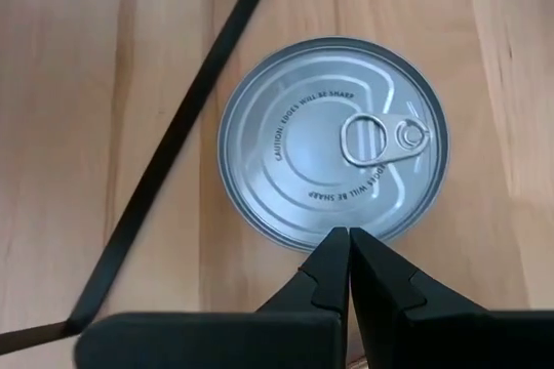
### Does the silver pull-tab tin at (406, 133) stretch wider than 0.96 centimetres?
yep

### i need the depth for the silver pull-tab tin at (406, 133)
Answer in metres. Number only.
0.13

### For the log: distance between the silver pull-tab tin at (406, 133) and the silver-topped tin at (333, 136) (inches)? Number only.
1

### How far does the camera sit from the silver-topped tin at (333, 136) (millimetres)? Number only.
134

